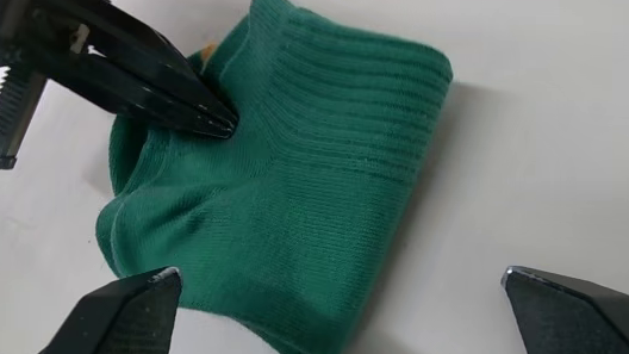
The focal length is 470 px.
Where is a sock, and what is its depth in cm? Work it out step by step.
Location: (274, 217)
Edges: (201, 308), (321, 16)
Size in pixels = sqrt((321 - 201)^2 + (308 - 16)^2) = 316 px
Actual size ≈ 8.9 cm
Depth = focal length * actual size / size in pixels = 470 * 8.9 / 316 = 13.2 cm
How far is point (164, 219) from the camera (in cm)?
15.0
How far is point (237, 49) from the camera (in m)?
0.166
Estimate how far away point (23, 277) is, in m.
0.233
